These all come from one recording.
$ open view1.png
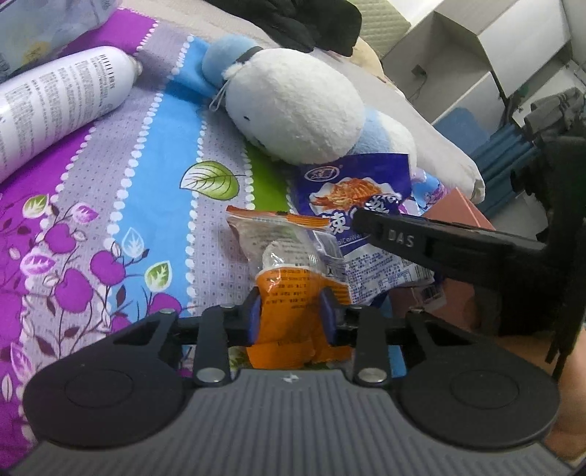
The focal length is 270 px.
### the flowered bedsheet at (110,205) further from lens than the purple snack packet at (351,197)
No

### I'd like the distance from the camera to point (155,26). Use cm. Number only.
19.7

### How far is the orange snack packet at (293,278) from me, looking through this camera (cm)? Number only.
14.9

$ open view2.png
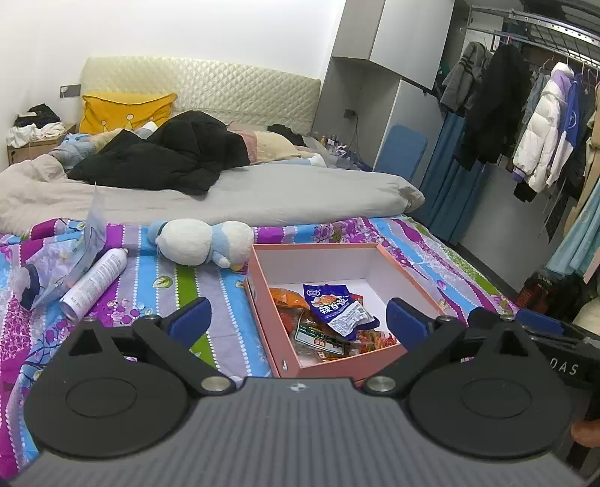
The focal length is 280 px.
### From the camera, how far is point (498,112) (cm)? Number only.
120.6

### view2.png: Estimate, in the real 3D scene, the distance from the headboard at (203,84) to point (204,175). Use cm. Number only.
118.7

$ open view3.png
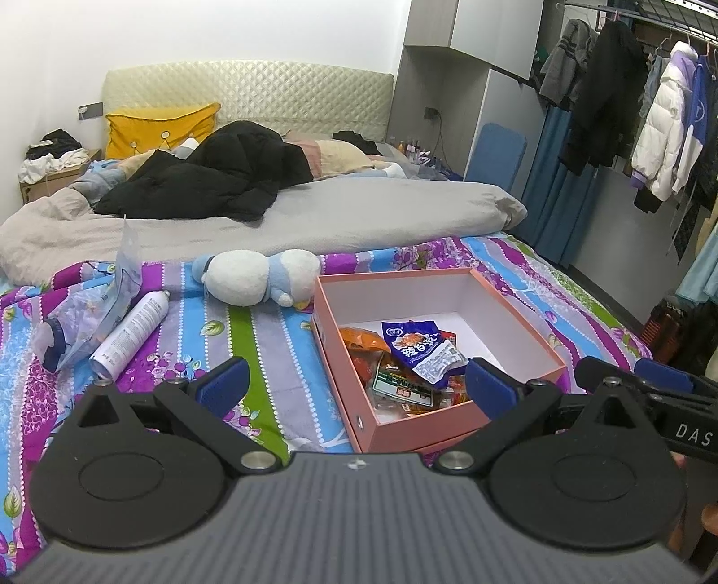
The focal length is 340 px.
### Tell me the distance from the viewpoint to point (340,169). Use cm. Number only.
133.7

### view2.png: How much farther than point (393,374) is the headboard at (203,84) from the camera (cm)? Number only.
161.8

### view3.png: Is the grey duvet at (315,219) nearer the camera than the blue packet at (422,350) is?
No

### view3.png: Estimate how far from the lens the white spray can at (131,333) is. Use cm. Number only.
47.9

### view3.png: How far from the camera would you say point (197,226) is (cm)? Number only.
79.4

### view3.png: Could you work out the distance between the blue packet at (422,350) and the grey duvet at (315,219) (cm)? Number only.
51.1

